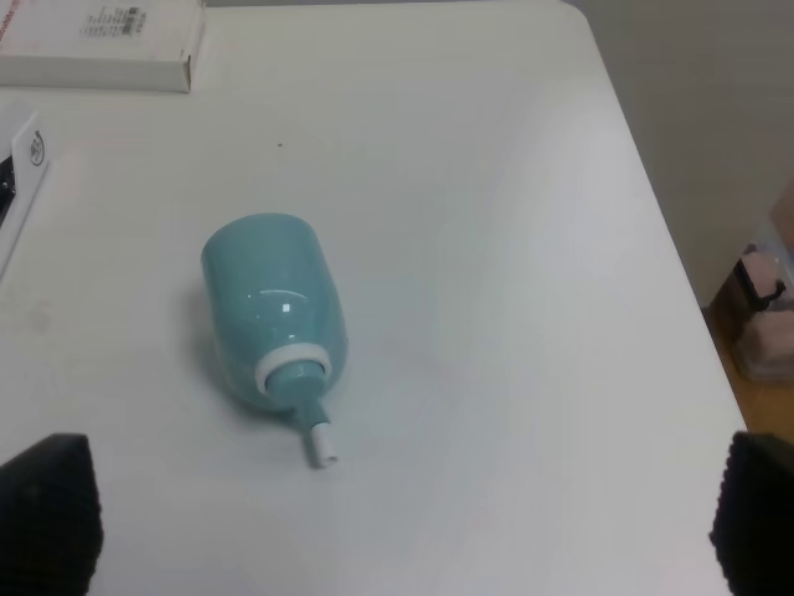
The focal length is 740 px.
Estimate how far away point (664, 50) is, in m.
0.866
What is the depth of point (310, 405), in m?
0.359
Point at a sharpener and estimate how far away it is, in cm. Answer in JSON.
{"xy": [269, 318], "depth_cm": 34.2}
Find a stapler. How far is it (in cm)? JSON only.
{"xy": [19, 186], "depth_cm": 46.8}
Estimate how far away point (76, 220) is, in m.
0.476
